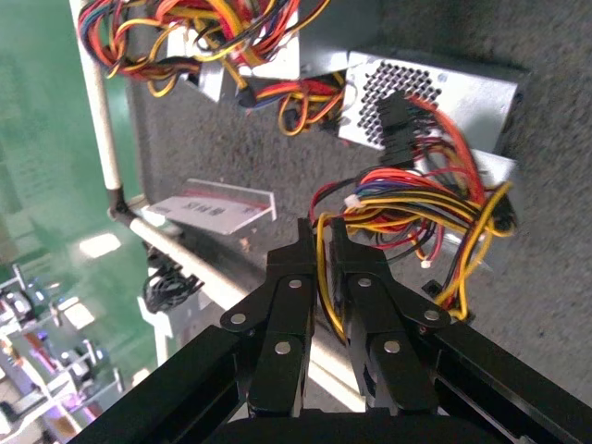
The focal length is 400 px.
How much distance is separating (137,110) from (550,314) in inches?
30.16

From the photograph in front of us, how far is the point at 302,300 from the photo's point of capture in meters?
0.115

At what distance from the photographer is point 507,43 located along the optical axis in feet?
1.187

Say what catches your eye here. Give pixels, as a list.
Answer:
- power supply [419, 216]

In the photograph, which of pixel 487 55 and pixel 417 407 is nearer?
pixel 417 407

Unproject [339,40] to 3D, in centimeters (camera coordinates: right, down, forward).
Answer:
(4.0, -17.1, 37.9)

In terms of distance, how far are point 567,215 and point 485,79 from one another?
17.2cm

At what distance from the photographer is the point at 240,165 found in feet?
2.240

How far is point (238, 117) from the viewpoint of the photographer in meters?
0.638

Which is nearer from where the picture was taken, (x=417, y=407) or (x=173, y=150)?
(x=417, y=407)

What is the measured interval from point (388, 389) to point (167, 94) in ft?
2.395

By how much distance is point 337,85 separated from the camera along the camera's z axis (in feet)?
1.374

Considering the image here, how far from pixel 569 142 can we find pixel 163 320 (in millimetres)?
711

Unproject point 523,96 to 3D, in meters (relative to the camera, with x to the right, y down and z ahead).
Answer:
(0.211, -0.117, 0.374)

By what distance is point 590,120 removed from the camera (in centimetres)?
35.0

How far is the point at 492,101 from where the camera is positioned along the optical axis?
1.091 feet

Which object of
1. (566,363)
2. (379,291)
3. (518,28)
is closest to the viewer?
(379,291)

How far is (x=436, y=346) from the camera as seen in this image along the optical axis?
10.1 cm
